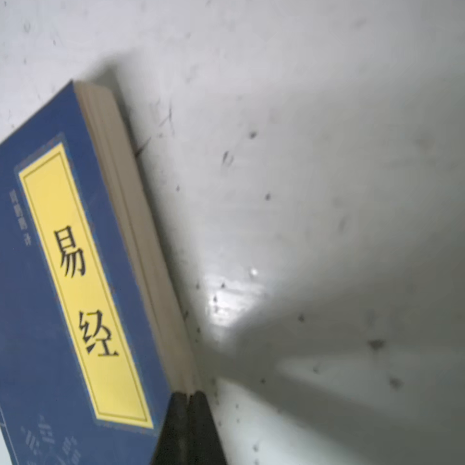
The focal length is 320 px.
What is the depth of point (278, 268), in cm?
9.1
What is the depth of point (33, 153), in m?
0.111
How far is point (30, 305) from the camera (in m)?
0.130
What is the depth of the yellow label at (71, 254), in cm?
10.3
